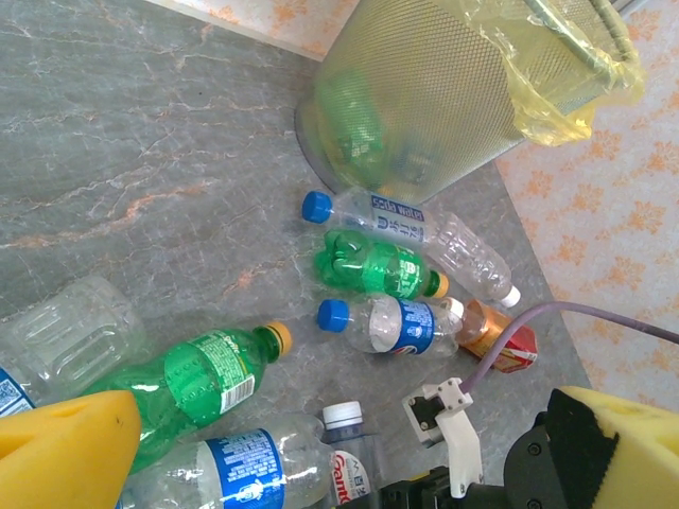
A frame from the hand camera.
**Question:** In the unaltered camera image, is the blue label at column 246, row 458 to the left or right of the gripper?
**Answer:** Left.

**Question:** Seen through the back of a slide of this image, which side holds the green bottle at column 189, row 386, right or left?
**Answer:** Right.

